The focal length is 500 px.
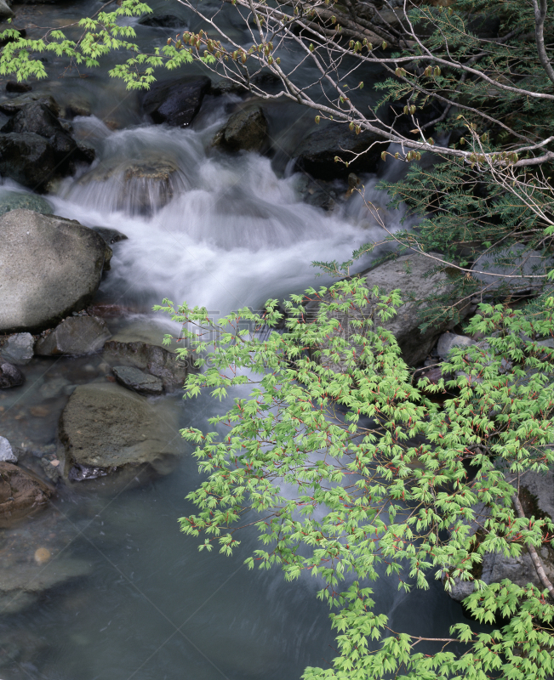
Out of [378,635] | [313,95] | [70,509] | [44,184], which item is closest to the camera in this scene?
[378,635]

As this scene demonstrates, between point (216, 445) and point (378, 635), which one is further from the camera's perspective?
point (216, 445)

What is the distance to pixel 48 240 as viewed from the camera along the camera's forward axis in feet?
23.7

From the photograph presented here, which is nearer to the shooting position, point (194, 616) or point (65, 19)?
point (194, 616)

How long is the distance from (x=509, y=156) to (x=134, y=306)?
581 centimetres

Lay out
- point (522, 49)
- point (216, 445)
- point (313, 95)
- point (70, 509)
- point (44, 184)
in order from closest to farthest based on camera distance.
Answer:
point (216, 445)
point (70, 509)
point (522, 49)
point (44, 184)
point (313, 95)

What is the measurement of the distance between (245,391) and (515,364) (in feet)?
11.4

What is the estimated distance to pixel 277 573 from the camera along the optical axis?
512 cm

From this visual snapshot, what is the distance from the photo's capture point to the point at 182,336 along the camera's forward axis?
7.32 m

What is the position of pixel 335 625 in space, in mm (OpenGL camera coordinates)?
(427, -2075, -3609)

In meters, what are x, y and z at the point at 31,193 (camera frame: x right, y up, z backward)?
(-4.32, 2.59, -8.75)

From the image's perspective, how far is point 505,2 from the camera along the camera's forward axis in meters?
6.70

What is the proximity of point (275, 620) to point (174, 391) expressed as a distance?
3099 millimetres

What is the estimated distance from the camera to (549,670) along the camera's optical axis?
3.21 meters

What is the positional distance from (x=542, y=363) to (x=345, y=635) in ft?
8.87

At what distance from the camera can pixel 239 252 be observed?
9070mm

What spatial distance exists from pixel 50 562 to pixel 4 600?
0.47 m

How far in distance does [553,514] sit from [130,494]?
425 cm

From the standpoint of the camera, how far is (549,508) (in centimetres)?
462

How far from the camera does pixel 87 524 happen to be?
5.10m

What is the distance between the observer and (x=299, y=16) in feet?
14.0

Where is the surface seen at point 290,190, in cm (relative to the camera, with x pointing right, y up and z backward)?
(28, 304, -1010)

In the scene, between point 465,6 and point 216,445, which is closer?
point 216,445
